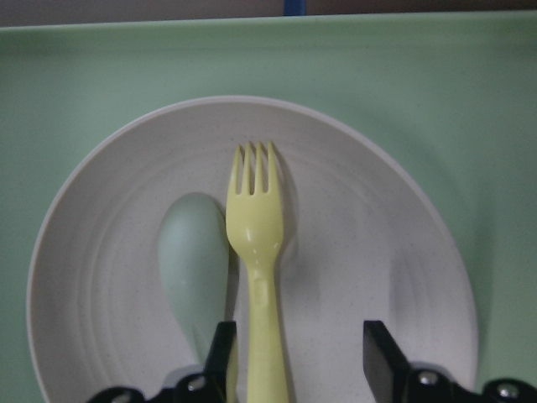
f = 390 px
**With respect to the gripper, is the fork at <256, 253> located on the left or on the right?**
left

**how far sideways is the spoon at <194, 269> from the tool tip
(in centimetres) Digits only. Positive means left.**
5

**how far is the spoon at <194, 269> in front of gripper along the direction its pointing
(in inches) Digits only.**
1

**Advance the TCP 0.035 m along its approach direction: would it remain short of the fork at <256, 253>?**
No.

